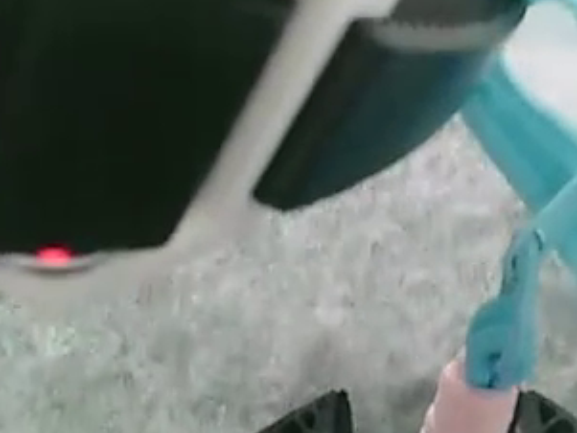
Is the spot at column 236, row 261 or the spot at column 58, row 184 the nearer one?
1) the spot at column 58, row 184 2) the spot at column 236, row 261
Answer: 1)
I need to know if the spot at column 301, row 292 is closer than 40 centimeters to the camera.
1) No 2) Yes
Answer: 2)
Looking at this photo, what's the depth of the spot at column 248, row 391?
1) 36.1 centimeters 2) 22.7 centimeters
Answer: 2)
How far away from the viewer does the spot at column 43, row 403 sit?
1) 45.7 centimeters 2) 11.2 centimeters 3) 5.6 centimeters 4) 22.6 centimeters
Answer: 4)
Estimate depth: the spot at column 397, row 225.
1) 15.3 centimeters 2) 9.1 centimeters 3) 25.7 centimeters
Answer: 3)
